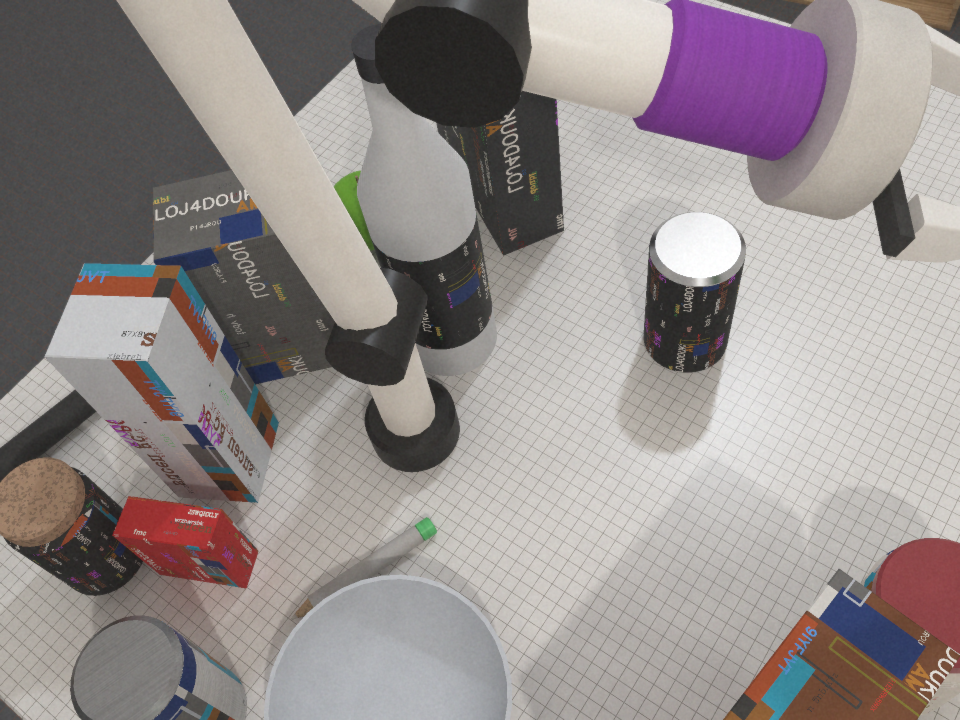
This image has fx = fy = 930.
Along the camera's viewing axis, the can @ [692, 290] is 635 mm out.
Between the surface at [683, 650] and the surface at [265, 18], the one lying at greater depth is the surface at [265, 18].
Measured from the camera, the farther of the box @ [165, 379] and the surface at [1, 303] is the surface at [1, 303].
From where the picture was taken, the surface at [142, 416] is about 603 mm away.
The vector from the can @ [692, 290] to the box @ [165, 379] has a length of 348 mm.
